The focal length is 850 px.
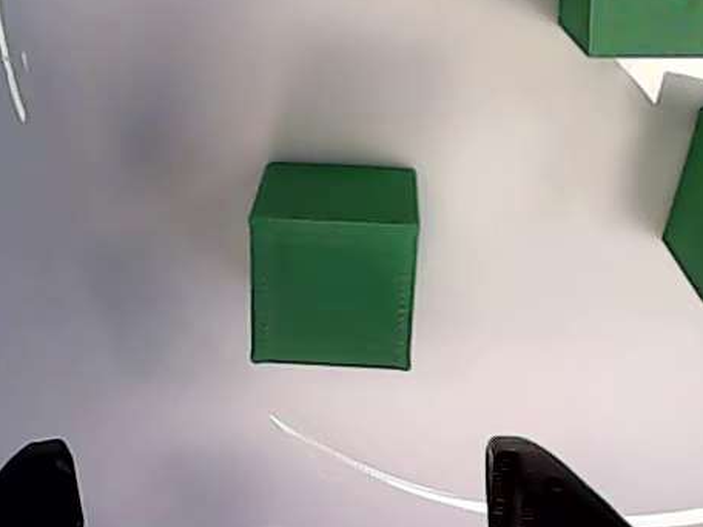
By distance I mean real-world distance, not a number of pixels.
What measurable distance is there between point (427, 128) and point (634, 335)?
49 mm

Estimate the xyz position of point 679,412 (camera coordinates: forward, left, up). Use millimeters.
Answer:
(138, -58, -26)

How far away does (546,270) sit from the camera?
12.8cm

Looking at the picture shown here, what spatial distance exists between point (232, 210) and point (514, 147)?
4.2cm

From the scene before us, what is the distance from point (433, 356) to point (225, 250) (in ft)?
0.121

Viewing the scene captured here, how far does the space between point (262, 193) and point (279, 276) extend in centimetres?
1.2

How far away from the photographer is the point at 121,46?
115 mm

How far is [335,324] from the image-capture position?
11.1 cm

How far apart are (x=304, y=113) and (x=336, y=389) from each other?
0.152ft

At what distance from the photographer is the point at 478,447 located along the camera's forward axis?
0.461 feet

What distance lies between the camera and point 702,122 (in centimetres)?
11.6

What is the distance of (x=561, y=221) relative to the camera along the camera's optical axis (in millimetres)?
124

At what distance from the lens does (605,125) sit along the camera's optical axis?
118mm

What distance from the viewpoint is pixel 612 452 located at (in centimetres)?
14.1

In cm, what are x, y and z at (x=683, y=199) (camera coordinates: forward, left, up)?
(12.0, -5.0, 1.0)

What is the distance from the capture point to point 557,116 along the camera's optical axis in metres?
0.118

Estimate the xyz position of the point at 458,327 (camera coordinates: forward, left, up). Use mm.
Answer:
(132, -17, -10)
